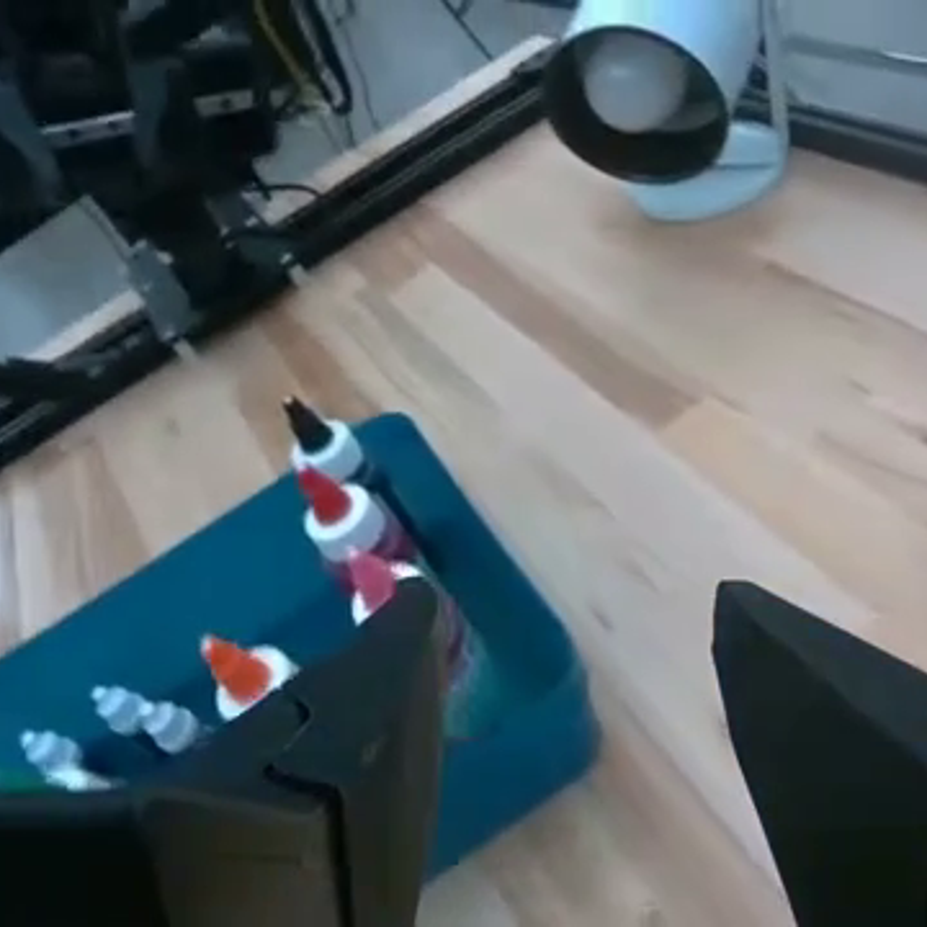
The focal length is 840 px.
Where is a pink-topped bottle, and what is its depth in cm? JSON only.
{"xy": [354, 524], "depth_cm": 31.0}
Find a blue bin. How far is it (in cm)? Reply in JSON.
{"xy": [238, 583], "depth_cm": 41.1}
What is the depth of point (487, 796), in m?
0.289
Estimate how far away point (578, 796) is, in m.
0.314
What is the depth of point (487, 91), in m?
0.761
